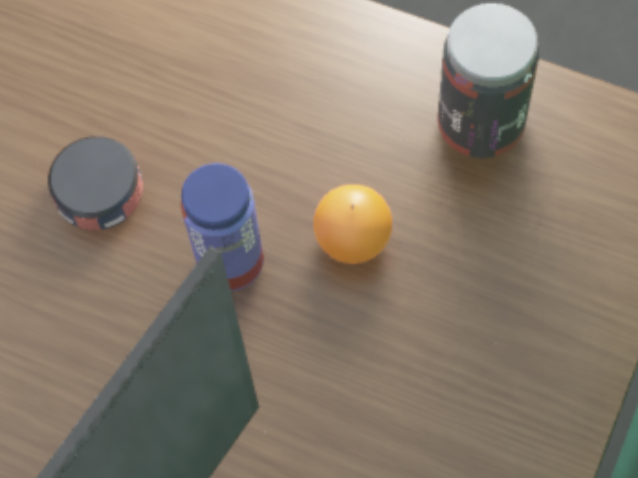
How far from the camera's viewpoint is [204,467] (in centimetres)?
107.4

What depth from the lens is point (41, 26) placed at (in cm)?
142.8

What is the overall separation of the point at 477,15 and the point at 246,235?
0.907 ft

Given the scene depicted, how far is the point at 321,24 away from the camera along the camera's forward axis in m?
1.417

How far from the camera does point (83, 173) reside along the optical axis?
4.333ft

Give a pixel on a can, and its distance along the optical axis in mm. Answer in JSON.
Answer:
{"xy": [96, 184], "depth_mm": 1316}

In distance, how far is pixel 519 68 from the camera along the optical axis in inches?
48.03

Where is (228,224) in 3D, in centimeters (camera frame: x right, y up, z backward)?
(-7.5, 1.2, -117.7)

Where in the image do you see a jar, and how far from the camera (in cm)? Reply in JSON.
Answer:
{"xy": [486, 79], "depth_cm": 121.9}

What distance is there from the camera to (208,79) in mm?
1396

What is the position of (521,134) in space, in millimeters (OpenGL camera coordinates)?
(189, 98, -1345)

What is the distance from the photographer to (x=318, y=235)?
1.280m

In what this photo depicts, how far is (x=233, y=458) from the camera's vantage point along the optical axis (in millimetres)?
1243
